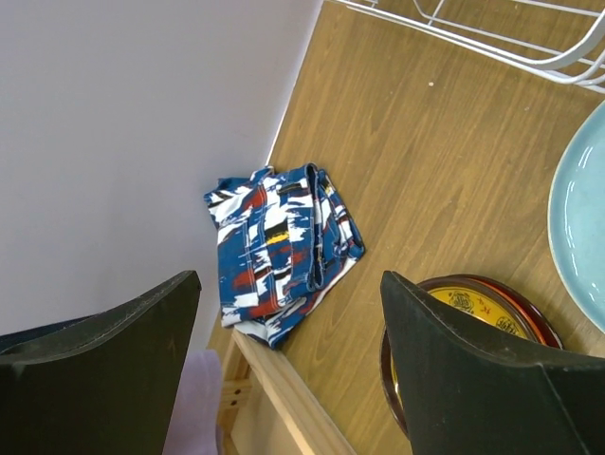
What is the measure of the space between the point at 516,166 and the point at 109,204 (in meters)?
0.576

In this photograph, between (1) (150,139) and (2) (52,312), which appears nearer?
(1) (150,139)

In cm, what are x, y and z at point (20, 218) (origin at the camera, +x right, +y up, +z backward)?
(-42.4, 1.3, -55.4)

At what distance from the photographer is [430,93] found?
39.6 cm

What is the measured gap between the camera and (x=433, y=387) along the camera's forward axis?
3.54 inches

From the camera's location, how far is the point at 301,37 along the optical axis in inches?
24.41

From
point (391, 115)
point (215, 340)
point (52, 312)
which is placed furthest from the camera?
point (215, 340)

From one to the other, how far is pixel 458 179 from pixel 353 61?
0.838ft

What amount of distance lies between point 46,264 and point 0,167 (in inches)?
6.55

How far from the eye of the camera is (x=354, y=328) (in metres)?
0.446

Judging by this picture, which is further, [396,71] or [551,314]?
[396,71]

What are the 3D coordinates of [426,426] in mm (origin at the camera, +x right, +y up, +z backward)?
(33, -52, -96)

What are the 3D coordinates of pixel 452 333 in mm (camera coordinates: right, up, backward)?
(34, -24, -83)

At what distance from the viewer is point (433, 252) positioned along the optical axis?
0.368 metres

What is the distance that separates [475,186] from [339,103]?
10.08 inches

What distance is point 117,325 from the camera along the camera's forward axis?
0.090 meters

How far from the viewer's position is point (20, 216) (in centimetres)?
55.2

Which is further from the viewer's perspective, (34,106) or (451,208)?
(34,106)

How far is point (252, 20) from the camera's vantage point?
1.901 feet

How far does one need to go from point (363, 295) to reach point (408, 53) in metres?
0.287

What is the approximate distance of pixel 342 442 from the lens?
16.82 inches

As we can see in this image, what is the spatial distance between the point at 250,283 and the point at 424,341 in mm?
484

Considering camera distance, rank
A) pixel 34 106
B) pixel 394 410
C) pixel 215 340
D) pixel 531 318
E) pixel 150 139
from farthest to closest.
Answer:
pixel 215 340, pixel 150 139, pixel 34 106, pixel 394 410, pixel 531 318
